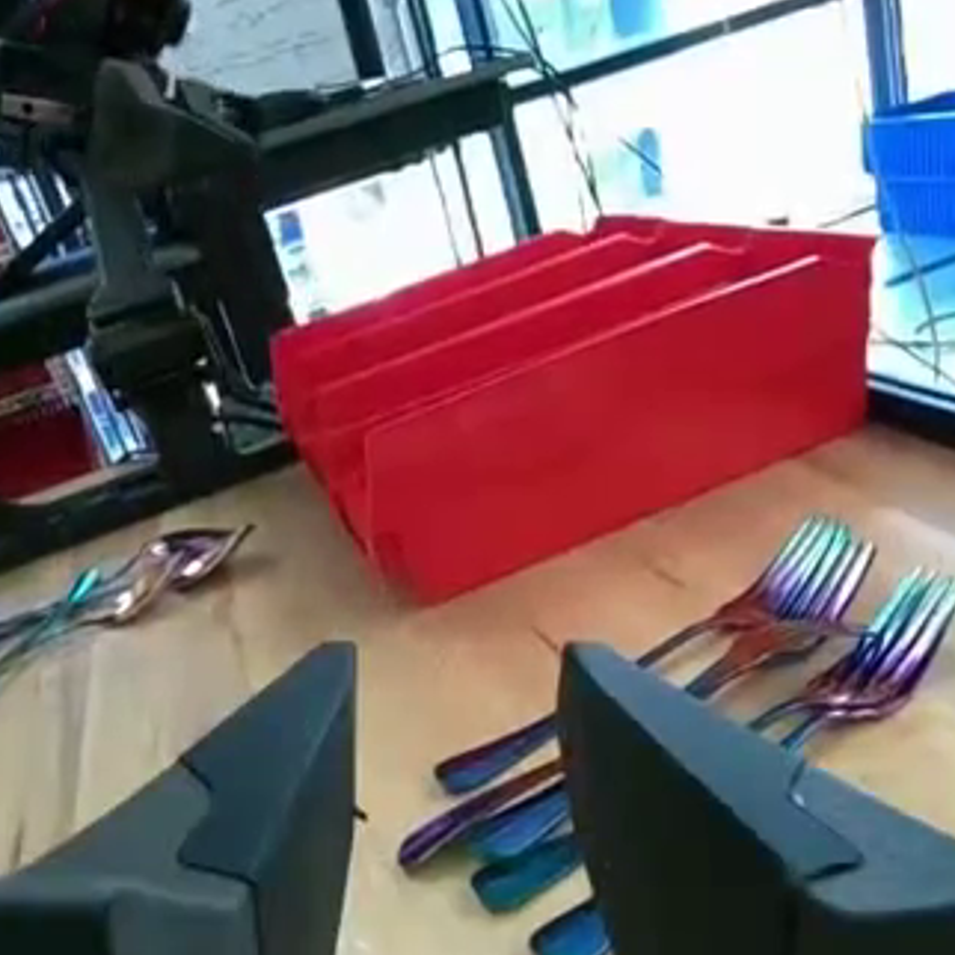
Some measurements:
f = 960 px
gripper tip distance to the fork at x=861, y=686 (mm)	272
